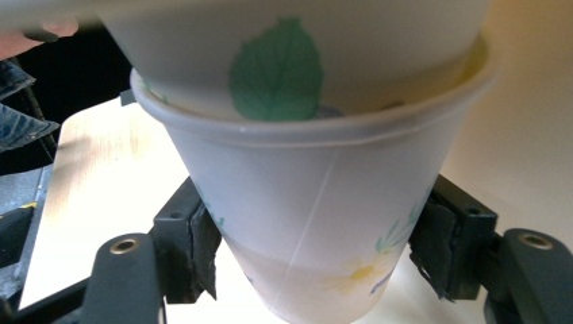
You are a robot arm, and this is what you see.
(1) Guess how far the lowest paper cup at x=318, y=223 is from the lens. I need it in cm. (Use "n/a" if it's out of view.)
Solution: 5.6
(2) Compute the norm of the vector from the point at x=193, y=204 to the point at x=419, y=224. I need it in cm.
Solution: 6.3
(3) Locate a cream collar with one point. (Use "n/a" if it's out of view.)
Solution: n/a
